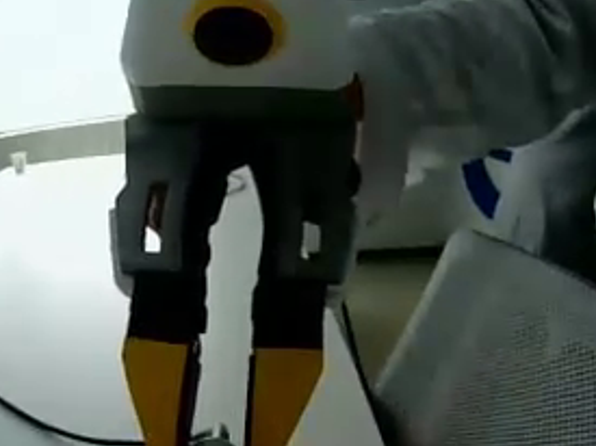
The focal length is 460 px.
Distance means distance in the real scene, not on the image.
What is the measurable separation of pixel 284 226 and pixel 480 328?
0.210 metres

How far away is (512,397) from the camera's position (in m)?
0.248

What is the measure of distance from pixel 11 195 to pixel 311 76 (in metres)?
1.443

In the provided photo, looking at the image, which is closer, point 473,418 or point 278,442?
point 278,442

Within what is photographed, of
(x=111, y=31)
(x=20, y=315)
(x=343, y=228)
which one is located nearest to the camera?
(x=343, y=228)

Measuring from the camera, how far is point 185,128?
0.156 metres

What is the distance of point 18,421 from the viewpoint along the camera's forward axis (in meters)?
0.320

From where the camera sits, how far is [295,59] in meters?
0.135

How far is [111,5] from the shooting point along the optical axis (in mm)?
2096

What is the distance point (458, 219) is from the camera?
2.629 metres

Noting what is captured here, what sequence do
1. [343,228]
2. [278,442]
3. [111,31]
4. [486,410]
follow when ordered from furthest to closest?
[111,31]
[486,410]
[343,228]
[278,442]

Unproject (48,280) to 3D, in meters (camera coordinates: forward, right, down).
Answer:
(0.619, -0.376, 0.082)

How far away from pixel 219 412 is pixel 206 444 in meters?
0.250

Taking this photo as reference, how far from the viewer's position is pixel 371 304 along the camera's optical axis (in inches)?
85.59

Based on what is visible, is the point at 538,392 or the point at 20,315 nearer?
the point at 538,392

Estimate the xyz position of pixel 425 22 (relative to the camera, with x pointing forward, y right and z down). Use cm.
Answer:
(24.8, 8.0, -11.9)

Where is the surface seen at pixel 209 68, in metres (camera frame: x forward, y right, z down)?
(0.134, -0.025, -0.048)

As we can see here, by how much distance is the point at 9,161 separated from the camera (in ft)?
7.310

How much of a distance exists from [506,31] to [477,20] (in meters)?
0.020

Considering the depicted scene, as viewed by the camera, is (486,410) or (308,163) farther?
(486,410)

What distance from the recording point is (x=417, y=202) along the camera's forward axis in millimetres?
2587

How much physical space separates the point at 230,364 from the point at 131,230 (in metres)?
0.316

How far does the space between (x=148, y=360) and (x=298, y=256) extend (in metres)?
0.058
